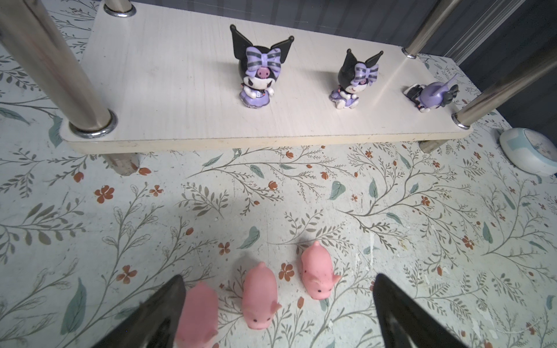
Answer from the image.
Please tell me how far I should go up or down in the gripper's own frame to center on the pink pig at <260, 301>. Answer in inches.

The TCP, moving up or down in gripper coordinates to center on the pink pig at <260, 301>, needs to go 3.0 inches down.

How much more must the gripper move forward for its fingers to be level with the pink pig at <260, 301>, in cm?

Moving straight along its axis, the tool tip reaches the level of the pink pig at <260, 301> after 4.1 centimetres.

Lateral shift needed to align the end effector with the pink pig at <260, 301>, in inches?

I need to move sideways to line up with the pink pig at <260, 301>, and the move is 0.6 inches left.

